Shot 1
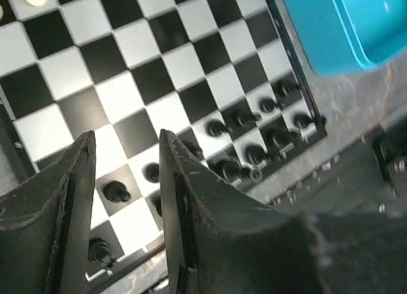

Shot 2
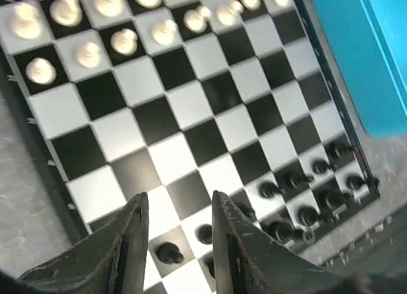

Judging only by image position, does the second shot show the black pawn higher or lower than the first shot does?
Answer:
Lower.
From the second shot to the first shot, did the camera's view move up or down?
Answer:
Down.
